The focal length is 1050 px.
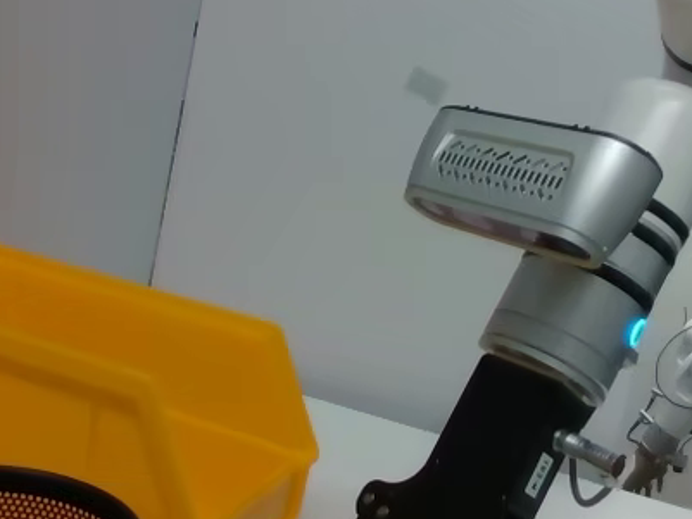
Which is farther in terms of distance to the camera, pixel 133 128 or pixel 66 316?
pixel 133 128

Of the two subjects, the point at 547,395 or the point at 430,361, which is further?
the point at 430,361

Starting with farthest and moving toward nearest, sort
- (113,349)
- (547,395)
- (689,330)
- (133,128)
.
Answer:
(689,330) > (133,128) > (113,349) > (547,395)

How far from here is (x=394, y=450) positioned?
759mm

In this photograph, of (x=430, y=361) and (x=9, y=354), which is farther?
(x=430, y=361)

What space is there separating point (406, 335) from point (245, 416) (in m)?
0.314

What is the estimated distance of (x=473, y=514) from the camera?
40.5 centimetres

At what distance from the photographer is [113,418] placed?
426mm

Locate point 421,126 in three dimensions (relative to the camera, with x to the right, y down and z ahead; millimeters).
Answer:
(59, -104, 823)

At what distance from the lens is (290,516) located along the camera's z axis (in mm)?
527

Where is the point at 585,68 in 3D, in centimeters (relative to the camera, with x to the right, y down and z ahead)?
(17.9, -14.4, 79.4)

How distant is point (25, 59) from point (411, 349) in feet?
1.251

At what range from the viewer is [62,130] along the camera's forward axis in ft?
2.251

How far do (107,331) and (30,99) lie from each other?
0.551ft

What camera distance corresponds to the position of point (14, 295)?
1.909ft

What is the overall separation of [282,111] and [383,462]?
0.295 metres

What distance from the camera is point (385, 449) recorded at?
2.480 feet

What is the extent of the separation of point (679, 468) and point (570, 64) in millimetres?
1326

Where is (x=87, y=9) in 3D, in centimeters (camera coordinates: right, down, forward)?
(-16.8, -16.3, 67.7)

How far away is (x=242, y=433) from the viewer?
548mm

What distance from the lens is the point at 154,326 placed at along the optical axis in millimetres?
559

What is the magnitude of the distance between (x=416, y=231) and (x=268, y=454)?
0.333 metres

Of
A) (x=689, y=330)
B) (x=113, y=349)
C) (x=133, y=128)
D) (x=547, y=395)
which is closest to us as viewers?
(x=547, y=395)
